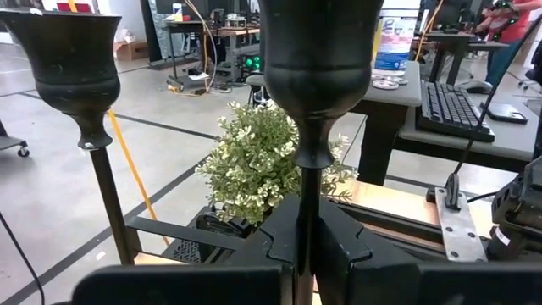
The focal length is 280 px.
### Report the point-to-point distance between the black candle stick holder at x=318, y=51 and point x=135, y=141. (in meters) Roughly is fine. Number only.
2.9

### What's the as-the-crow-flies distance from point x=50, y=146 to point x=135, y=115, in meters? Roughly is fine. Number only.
0.9

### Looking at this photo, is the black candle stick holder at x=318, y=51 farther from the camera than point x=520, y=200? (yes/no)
no

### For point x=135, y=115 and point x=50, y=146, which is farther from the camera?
point x=135, y=115

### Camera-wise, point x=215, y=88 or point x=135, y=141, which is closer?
point x=135, y=141

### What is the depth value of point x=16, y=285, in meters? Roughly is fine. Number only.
1.3

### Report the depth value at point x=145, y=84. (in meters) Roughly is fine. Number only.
4.4

